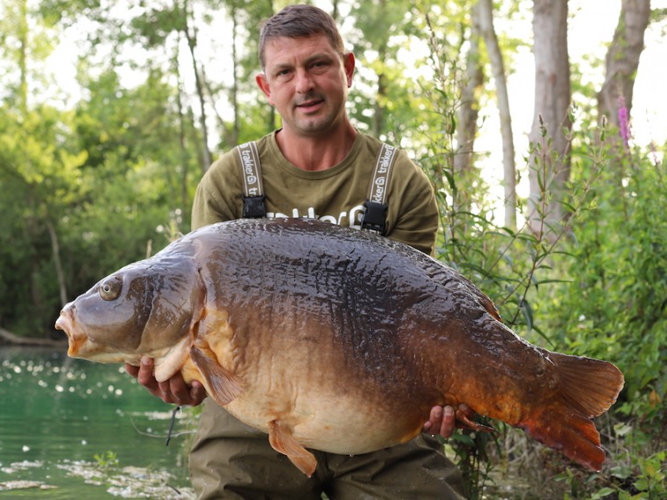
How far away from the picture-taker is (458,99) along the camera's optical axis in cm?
410

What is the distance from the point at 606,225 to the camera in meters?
5.30

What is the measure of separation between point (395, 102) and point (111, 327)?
2117cm

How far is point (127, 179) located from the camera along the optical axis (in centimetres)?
3153

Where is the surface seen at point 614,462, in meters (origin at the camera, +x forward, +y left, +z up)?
(4.41, -1.49, -1.13)

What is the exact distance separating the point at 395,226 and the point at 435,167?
916 mm

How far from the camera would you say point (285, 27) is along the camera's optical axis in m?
3.38

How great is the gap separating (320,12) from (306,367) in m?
1.75

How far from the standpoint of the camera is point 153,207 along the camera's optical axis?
30697 mm

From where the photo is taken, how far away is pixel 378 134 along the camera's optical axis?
83.8 ft

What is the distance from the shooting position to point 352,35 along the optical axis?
24.1 m

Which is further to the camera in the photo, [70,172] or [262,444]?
[70,172]

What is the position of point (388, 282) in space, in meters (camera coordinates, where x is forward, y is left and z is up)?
(2.56, -0.17, -0.10)

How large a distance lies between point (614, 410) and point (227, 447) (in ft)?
8.65

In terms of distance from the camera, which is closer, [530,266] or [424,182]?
[424,182]

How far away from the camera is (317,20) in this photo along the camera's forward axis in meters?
3.41

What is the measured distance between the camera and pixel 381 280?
2.56 meters

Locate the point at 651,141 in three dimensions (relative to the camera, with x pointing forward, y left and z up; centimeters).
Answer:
(501, -192, 66)

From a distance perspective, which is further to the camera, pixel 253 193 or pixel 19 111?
pixel 19 111

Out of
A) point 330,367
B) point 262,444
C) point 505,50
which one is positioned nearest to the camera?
point 330,367

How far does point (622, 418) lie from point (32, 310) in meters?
24.8

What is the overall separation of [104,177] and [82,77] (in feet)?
19.8

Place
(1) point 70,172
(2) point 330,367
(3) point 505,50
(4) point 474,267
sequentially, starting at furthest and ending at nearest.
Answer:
1. (1) point 70,172
2. (3) point 505,50
3. (4) point 474,267
4. (2) point 330,367
